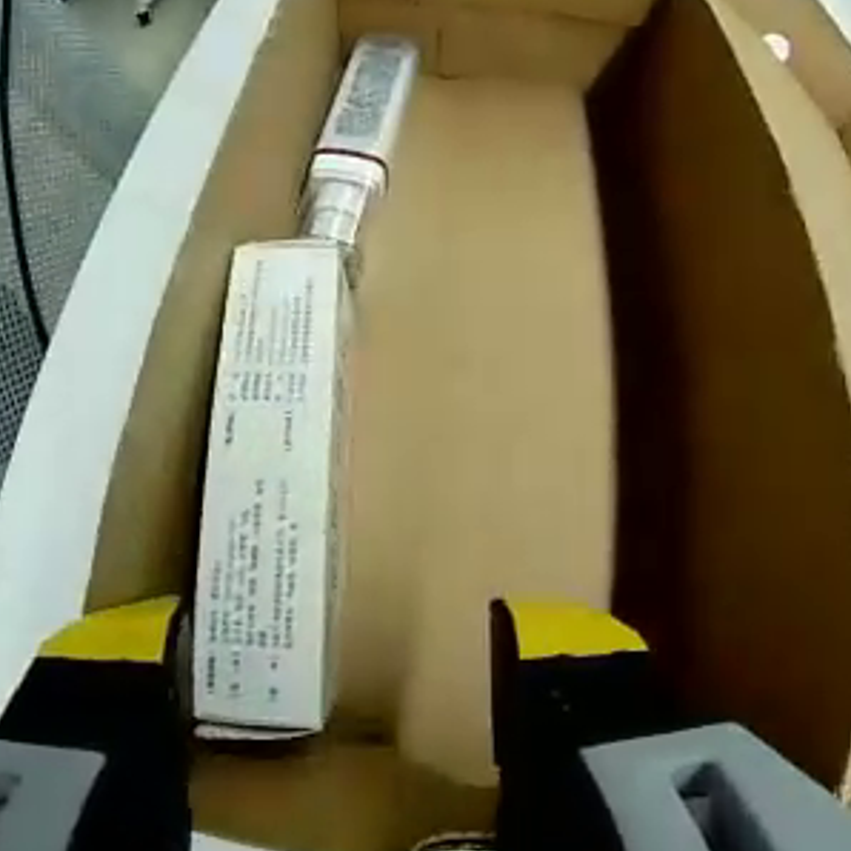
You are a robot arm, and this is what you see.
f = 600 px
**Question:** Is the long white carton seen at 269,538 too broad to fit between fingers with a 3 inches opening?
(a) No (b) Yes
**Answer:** (a) No

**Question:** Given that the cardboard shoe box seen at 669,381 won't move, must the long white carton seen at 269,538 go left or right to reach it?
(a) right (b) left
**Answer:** (a) right

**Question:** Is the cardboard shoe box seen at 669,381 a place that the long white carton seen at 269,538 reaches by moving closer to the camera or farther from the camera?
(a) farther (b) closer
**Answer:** (a) farther

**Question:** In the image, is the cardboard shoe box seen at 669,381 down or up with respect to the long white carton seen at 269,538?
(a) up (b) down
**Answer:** (a) up

